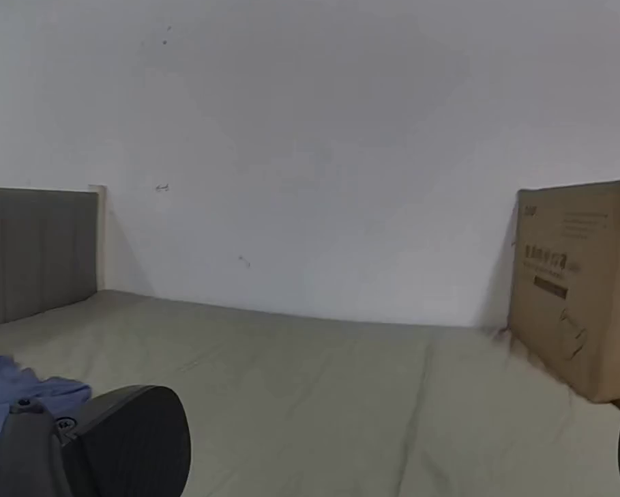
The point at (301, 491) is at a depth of 18 in.
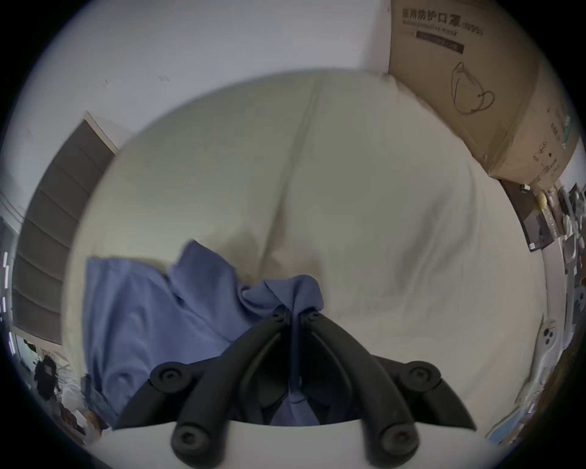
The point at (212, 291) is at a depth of 6 in.
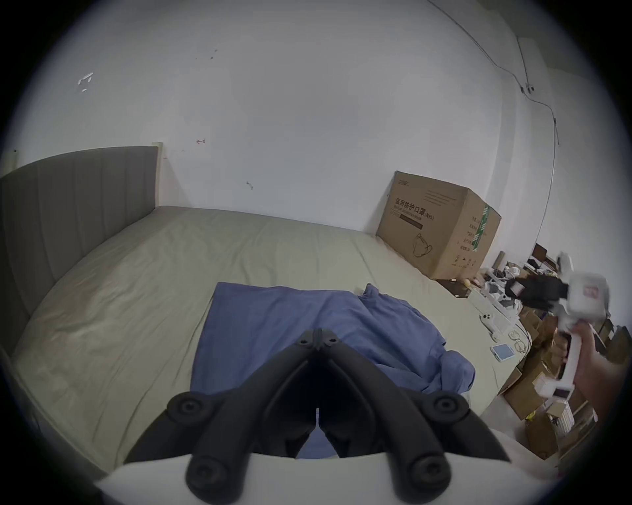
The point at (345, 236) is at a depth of 43 in.
